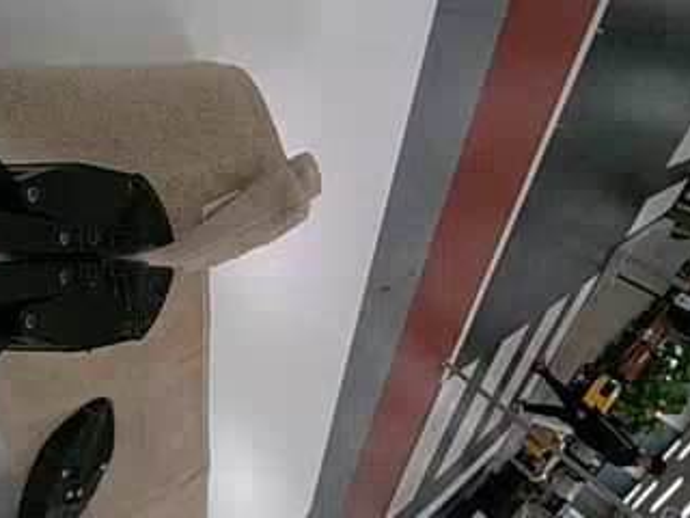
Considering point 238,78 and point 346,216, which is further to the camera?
point 346,216

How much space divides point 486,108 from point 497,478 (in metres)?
8.238

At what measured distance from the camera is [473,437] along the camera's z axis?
5812 millimetres

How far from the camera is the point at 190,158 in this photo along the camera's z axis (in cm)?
32.3

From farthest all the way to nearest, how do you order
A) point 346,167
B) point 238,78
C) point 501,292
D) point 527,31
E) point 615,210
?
point 615,210 → point 501,292 → point 527,31 → point 346,167 → point 238,78

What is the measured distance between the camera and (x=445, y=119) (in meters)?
2.148

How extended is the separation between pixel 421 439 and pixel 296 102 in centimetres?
447.0

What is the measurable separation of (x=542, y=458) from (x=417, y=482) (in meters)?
4.351

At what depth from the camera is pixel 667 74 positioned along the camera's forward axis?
389.3 centimetres

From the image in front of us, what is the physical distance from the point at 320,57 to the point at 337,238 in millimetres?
191

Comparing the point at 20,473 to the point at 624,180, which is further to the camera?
the point at 624,180

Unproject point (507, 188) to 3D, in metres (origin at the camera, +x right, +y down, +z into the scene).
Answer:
(1.023, -0.442, 2.967)

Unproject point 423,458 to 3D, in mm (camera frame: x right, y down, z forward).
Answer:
(805, 2048, 4813)

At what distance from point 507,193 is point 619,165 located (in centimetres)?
197.6

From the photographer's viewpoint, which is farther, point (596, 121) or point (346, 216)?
point (596, 121)

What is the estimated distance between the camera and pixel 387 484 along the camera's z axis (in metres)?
4.353

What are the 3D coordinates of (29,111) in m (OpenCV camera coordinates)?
(-0.174, -0.081, 0.249)

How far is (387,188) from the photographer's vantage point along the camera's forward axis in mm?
510

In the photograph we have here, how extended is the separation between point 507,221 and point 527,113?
0.819 m

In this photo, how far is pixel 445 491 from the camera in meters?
6.415

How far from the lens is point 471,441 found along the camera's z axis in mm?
5895

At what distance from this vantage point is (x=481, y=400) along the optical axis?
514.7 cm

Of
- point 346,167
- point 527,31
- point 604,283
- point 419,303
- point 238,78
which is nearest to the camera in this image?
point 238,78
